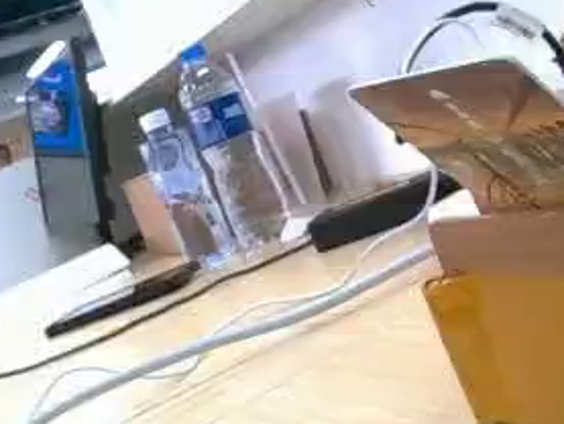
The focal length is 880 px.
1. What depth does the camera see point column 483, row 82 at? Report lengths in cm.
17.3cm, roughly.
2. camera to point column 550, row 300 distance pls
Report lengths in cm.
Its depth is about 21.7cm.
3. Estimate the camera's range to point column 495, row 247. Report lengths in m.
Roughly 0.226m.
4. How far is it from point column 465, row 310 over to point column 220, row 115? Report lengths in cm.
Straight line: 69.2cm.
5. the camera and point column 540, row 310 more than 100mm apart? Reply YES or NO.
YES
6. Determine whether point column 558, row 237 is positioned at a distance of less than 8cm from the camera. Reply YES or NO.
NO
